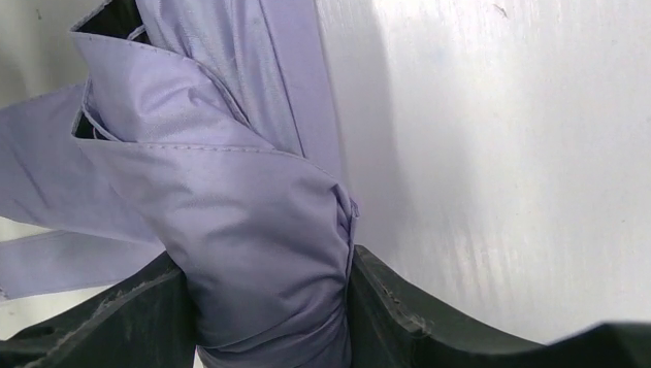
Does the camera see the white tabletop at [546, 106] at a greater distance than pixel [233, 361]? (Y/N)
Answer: Y.
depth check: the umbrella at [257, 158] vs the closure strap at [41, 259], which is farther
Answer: The closure strap.
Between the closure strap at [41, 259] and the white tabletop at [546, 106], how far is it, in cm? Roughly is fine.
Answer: 22 cm.
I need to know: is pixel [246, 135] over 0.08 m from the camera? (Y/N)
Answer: Y.
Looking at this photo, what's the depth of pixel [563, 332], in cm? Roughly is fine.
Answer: 17 cm.
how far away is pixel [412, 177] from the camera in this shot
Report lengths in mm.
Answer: 163 mm.
